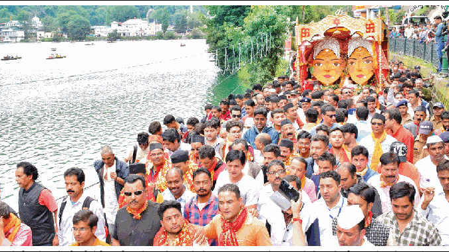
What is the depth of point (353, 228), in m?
3.428
